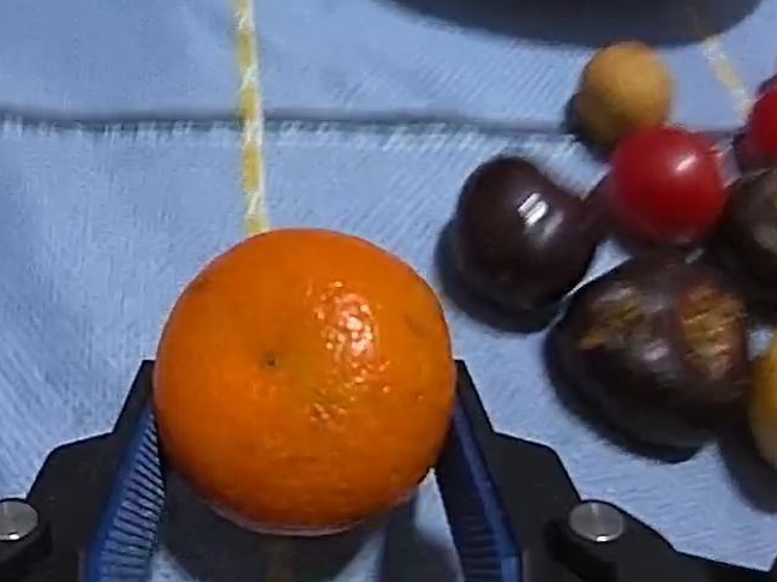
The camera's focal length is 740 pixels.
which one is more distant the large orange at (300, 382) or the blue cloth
the blue cloth

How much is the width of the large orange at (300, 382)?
42 millimeters

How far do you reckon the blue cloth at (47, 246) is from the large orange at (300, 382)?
98 millimeters

